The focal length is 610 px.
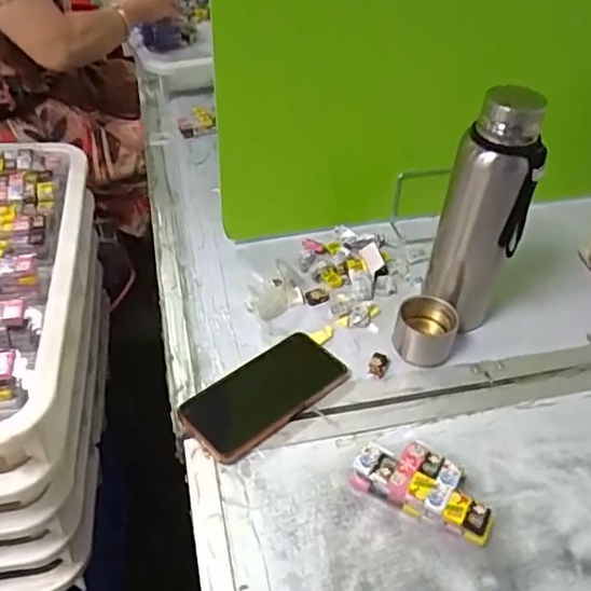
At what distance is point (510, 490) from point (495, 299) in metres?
0.242

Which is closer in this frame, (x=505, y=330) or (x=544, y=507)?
(x=544, y=507)

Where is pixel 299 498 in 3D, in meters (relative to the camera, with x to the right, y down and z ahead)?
(0.003, 0.178, 0.539)

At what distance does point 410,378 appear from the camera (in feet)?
2.096

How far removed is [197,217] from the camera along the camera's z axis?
800mm

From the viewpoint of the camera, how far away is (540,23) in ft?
3.094

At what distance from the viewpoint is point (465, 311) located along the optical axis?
678 mm

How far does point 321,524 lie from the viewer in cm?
52.1

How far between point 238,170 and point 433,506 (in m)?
0.593

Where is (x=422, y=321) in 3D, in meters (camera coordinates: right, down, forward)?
(0.136, 0.028, 0.658)

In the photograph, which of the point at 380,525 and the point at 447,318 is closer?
the point at 380,525

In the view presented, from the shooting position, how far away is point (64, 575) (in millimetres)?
636

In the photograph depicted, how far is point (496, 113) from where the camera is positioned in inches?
21.28

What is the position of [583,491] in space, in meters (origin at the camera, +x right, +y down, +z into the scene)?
(0.259, 0.176, 0.552)

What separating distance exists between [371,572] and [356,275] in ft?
1.132

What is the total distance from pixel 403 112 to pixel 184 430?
2.020 feet

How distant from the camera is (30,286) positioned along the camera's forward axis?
2.049 ft

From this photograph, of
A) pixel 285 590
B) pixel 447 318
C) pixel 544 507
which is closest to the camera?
pixel 285 590

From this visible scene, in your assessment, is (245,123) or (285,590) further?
(245,123)

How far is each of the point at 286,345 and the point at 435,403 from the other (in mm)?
164

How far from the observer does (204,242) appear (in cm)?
77.0

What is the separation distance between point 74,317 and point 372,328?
0.322 meters

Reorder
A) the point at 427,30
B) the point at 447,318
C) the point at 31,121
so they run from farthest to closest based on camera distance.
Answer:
the point at 31,121 > the point at 427,30 > the point at 447,318
